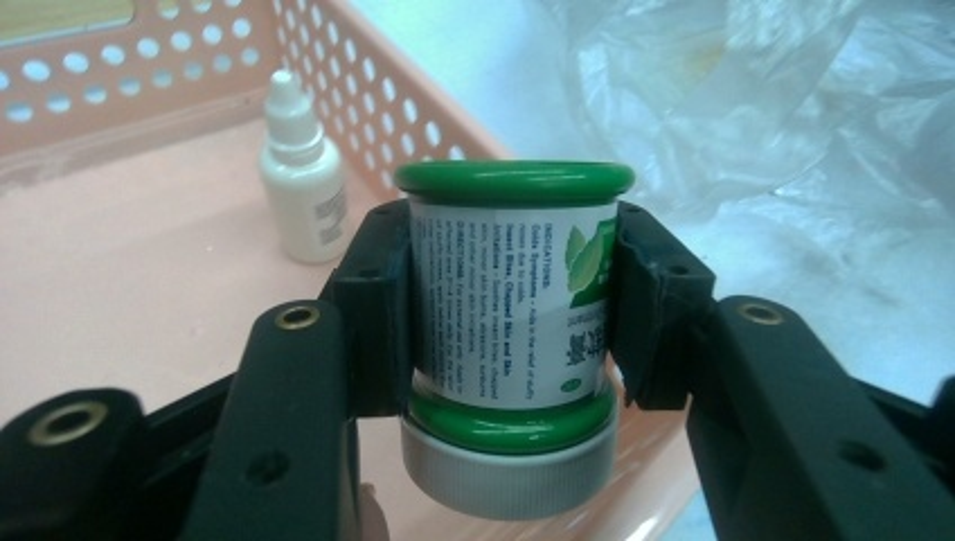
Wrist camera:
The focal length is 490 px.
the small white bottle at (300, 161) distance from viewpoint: 17.7 cm
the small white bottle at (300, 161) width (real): 3.0 cm
